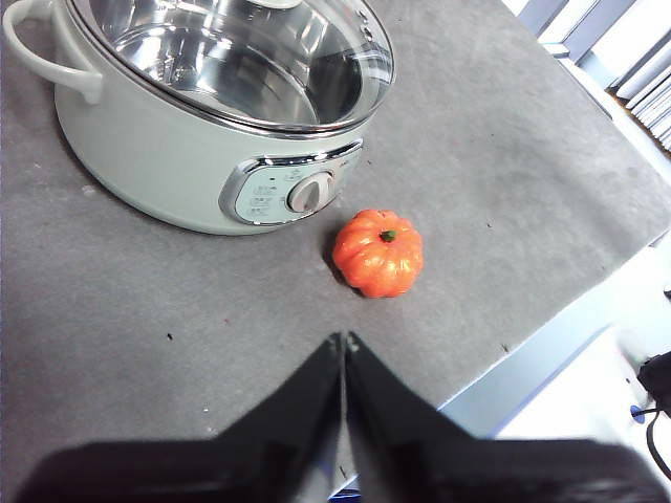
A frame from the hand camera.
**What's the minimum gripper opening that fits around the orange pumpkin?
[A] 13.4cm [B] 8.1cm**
B

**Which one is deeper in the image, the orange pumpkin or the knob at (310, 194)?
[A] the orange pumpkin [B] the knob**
A

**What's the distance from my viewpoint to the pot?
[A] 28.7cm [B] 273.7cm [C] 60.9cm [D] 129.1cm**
A

